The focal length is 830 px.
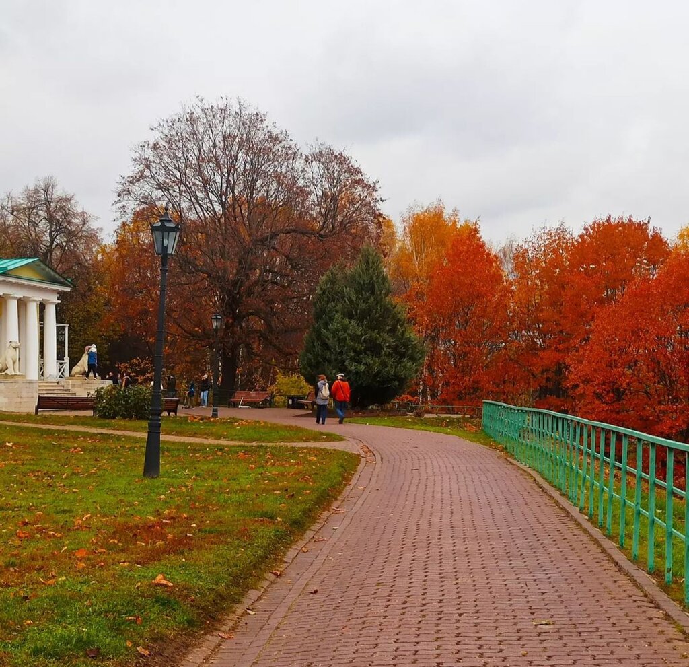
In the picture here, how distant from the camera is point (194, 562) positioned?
25.6 feet

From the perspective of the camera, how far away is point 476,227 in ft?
149

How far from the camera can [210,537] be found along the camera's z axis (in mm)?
9039

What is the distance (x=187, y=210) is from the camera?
139ft

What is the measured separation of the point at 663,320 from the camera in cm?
3055

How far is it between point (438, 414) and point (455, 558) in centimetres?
2824

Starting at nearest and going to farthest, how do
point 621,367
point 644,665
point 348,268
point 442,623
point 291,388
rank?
point 644,665, point 442,623, point 621,367, point 348,268, point 291,388

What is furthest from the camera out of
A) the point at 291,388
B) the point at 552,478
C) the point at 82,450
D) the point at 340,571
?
the point at 291,388

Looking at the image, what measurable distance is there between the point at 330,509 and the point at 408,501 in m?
1.13

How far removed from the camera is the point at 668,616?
6.12 meters

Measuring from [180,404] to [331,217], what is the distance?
53.8ft

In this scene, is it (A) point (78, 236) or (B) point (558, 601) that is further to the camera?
(A) point (78, 236)

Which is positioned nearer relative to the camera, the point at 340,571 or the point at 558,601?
the point at 558,601

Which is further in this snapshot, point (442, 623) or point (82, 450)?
point (82, 450)

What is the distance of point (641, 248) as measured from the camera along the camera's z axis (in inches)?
1641

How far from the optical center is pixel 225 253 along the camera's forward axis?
4047cm

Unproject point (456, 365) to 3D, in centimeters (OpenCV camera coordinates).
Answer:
(579, 167, 4316)

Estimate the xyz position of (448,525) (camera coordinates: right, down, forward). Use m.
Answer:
(1.25, 2.31, 10.03)

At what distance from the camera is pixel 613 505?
10164 millimetres

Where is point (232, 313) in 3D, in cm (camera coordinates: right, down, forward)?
(-569, -102, 4238)

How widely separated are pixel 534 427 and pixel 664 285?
17.6m

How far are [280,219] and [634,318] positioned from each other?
62.5 ft

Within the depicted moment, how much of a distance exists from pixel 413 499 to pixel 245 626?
608 centimetres
